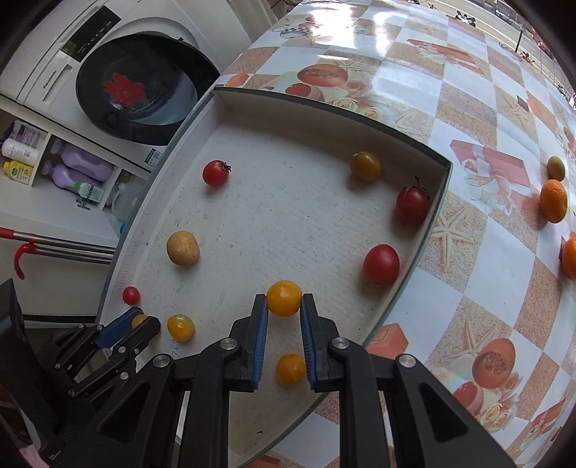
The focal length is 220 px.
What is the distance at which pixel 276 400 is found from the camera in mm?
136

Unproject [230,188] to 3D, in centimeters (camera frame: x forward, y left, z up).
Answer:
(17.5, 4.3, 4.8)

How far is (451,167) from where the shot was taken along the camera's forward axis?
0.094m

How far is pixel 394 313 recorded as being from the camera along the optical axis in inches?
4.98

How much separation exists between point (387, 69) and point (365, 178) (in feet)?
0.476

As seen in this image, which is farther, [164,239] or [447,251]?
[164,239]

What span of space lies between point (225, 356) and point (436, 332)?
13.2cm

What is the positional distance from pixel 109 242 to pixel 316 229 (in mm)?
691

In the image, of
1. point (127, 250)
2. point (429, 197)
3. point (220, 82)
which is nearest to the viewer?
point (429, 197)

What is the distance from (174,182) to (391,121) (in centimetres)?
20.6

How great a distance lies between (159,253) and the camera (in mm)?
190

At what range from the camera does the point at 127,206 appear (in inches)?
29.96

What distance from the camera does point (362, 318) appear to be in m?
0.130

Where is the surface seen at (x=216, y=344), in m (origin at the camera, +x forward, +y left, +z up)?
(0.075, 0.025, -0.037)

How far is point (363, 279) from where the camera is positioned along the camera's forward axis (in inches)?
5.26

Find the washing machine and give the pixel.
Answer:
[119, 83]

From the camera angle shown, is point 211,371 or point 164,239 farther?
point 164,239

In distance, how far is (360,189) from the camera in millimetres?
143
